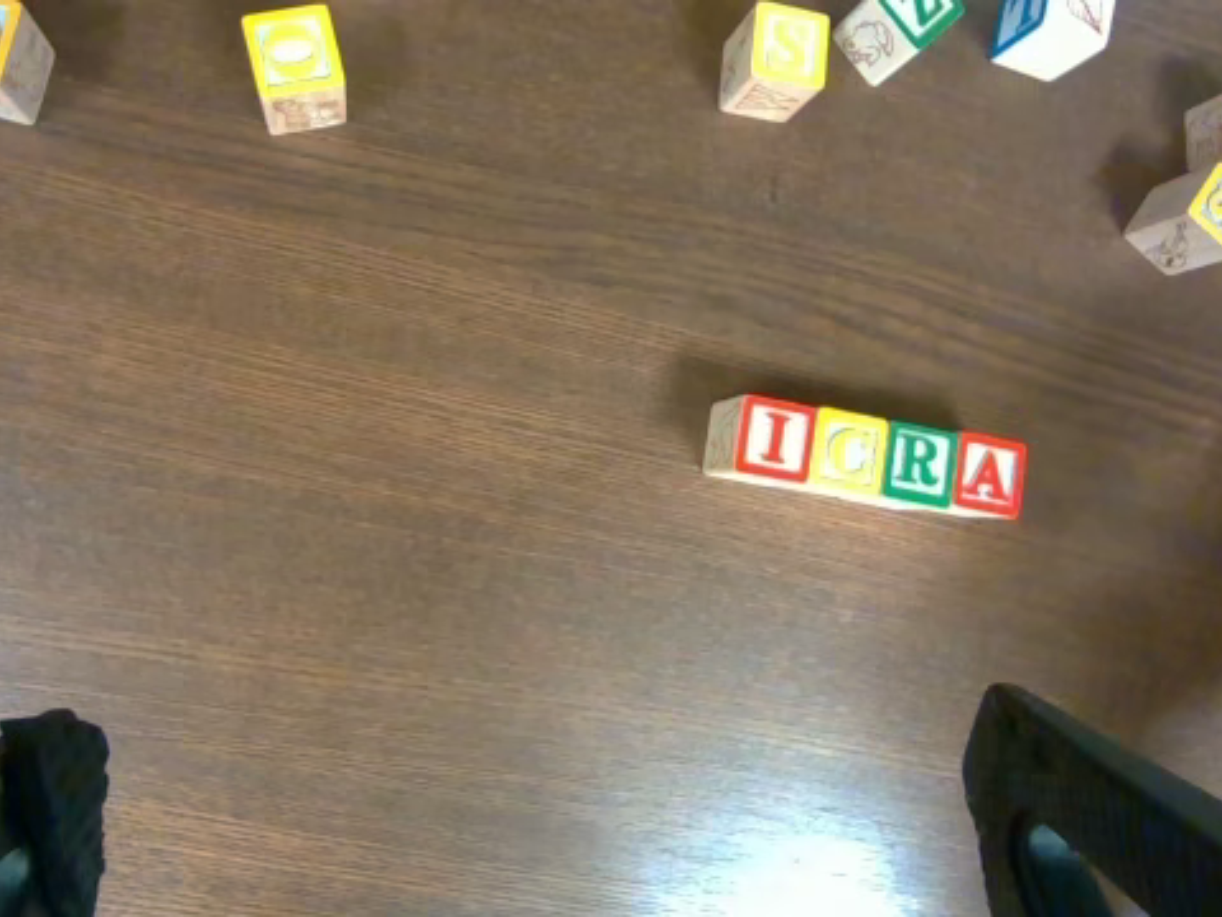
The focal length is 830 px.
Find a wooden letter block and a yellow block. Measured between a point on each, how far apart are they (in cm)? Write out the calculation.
Wooden letter block: pixel (772, 80), depth ~ 31.7 cm
Yellow block: pixel (851, 434), depth ~ 31.6 cm
Offset across the image ~ 14.0 cm
Depth offset = 31.7 - 31.6 = 0.1 cm
Straight-line distance = sqrt(offset across the image**2 + depth offset**2) = sqrt(14.0**2 + 0.1**2) = 14.0 cm
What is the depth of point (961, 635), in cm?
35.1
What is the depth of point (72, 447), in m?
0.30
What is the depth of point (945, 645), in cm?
35.0
